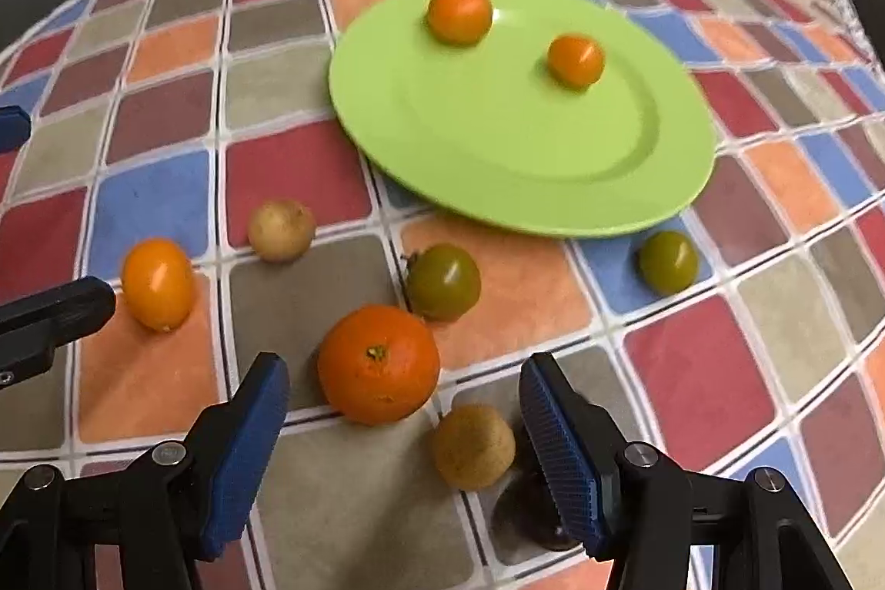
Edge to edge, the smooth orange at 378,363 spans 4.0 centimetres.
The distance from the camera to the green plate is 23.7 centimetres.
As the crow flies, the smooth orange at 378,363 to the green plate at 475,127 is 14.1 centimetres.
